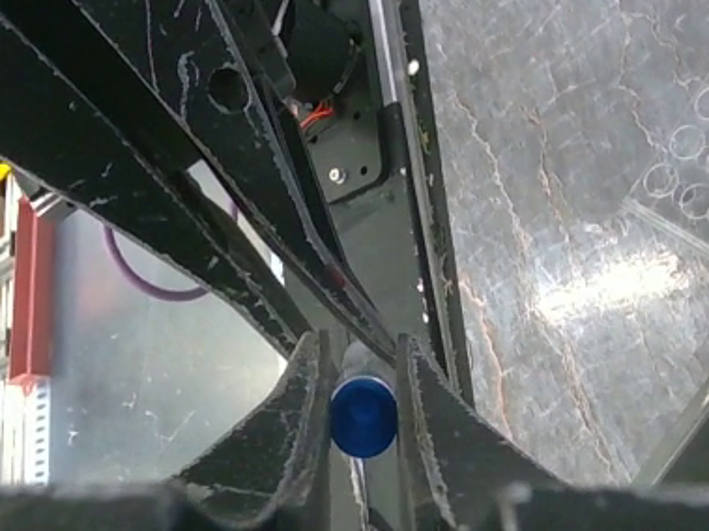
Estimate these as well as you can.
From the camera's viewpoint, the closer of the surface at <650, 416> and the surface at <332, 240> is the surface at <332, 240>.
The camera is separated from the surface at <348, 290> by 6.7 in.
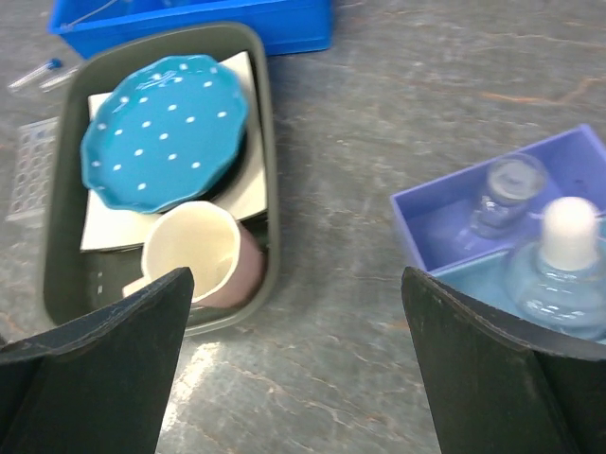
The camera is separated from the surface at <62, 270> by 15.4 in.
